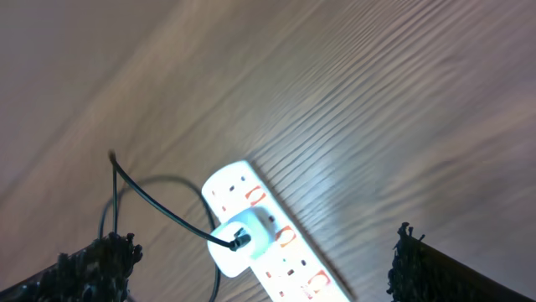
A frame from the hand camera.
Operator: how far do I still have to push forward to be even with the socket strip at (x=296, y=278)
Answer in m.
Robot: Close to 0.124 m.
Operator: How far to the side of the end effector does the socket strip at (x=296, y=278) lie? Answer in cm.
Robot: Roughly 3.1 cm right.
